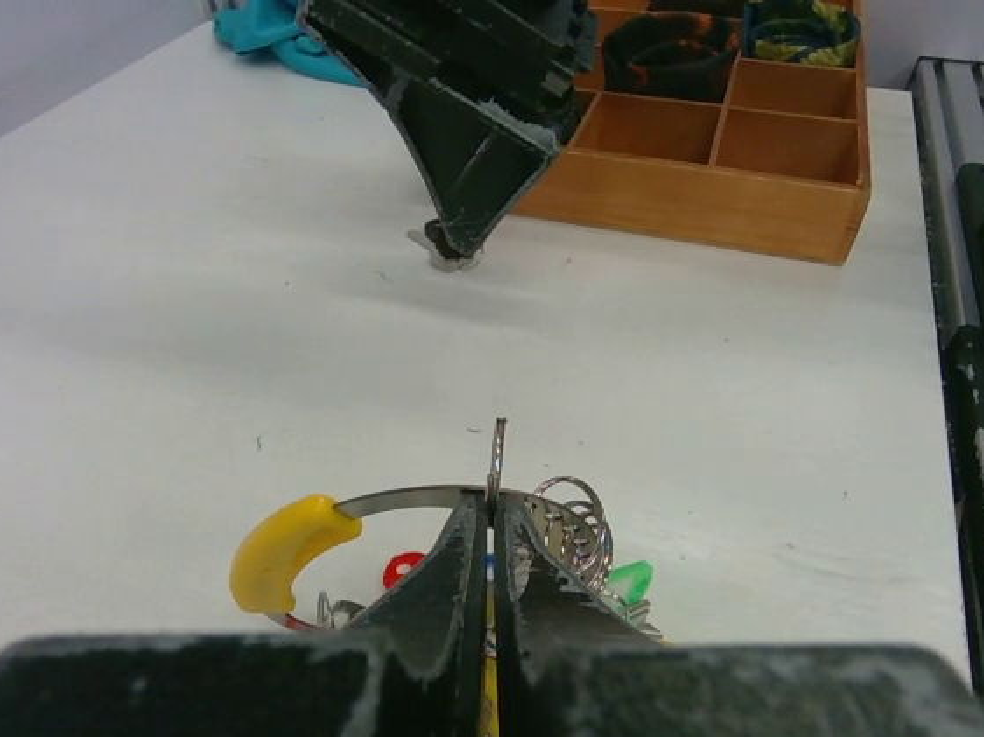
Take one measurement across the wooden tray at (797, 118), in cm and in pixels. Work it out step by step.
True size ≈ 17.6 cm
Opposite edges: (581, 107), (868, 153)
Size in the image = √((868 − 581)² + (153 − 107)²) = 291 px
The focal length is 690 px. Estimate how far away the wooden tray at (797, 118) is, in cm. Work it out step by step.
Distance = focal length × true size ÷ size in the image = 690 × 17.6 ÷ 291 = 41.7 cm
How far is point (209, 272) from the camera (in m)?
0.419
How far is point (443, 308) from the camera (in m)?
0.388
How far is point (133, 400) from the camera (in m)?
0.347
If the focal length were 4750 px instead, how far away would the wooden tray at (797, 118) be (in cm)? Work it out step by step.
Distance = focal length × true size ÷ size in the image = 4750 × 17.6 ÷ 291 = 287.3 cm
